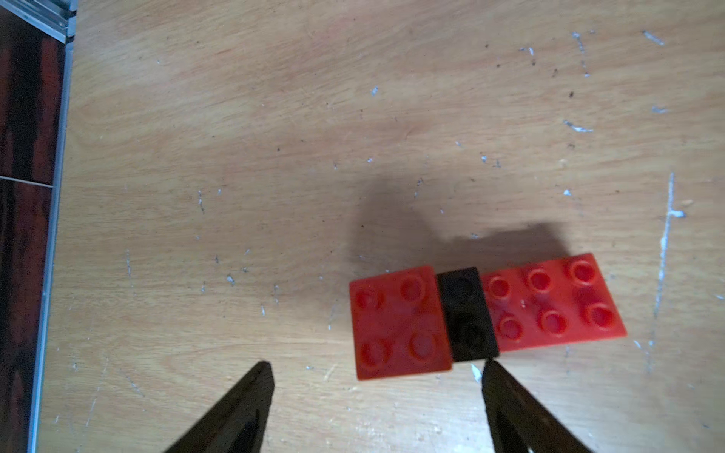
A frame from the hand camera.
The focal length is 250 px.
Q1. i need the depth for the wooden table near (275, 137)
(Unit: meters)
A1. Approximately 0.175 m.

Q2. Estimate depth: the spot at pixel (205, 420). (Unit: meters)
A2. Approximately 0.066 m.

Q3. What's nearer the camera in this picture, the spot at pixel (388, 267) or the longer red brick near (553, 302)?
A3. The longer red brick near (553, 302).

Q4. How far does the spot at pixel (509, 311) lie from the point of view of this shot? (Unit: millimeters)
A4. Approximately 110 mm.

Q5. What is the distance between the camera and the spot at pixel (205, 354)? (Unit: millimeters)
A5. Approximately 176 mm.

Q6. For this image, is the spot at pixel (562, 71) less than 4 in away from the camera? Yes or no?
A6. No.

